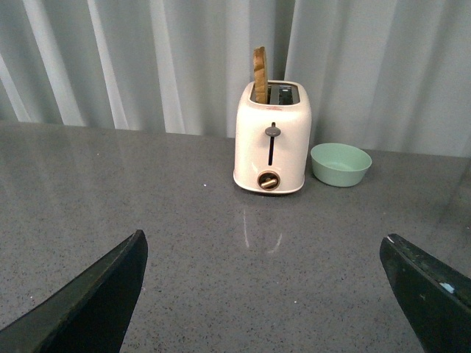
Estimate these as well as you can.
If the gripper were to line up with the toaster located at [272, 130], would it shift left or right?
right

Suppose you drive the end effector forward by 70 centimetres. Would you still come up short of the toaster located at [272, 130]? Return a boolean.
false

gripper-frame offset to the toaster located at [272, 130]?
right: 4.9 centimetres, down: 9.0 centimetres and forward: 35.2 centimetres

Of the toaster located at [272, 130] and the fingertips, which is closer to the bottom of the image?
the fingertips

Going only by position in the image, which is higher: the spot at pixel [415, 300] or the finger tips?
the finger tips

